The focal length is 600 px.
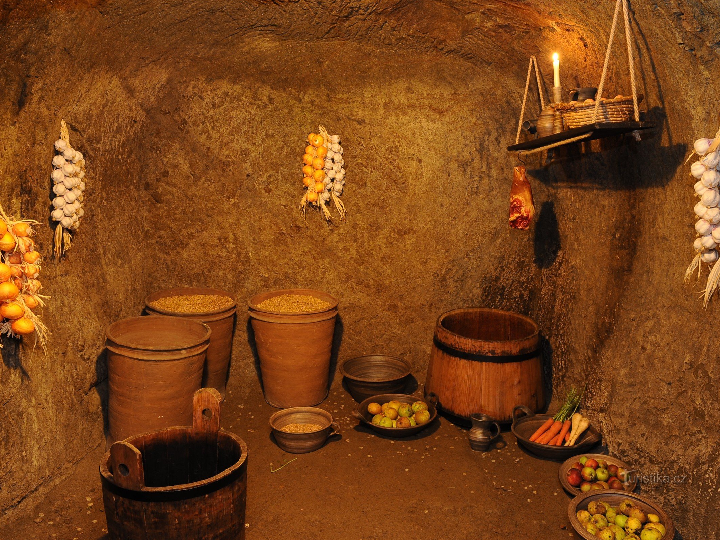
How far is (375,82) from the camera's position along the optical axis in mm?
4547

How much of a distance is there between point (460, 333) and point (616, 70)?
82.3 inches

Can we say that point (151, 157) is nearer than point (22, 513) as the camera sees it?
No

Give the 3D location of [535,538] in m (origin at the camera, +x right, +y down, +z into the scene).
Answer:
(0.86, 1.32, 2.95)

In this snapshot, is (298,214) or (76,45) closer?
(76,45)

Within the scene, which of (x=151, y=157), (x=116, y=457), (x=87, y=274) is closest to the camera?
(x=116, y=457)

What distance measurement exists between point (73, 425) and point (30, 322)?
0.90 m

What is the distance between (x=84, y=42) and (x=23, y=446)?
2.08 meters

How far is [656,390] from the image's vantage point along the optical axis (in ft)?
10.3

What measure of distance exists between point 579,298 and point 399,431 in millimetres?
1463

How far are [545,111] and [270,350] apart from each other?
239 centimetres

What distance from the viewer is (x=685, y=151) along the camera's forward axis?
286cm

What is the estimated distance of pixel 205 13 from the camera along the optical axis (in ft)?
11.5

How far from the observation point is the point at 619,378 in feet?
11.3

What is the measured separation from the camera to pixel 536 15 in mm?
3260

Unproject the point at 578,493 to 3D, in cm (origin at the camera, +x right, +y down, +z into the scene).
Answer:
(113, 115, 310)

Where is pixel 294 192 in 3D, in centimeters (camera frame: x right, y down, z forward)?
(-52, -61, 472)

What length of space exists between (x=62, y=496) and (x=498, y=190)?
3515mm

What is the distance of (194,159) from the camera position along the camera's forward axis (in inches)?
179

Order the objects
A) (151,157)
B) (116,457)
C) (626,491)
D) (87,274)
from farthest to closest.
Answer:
1. (151,157)
2. (87,274)
3. (626,491)
4. (116,457)

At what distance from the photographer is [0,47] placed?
2642 mm

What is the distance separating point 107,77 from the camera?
3522 millimetres

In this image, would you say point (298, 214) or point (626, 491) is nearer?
point (626, 491)
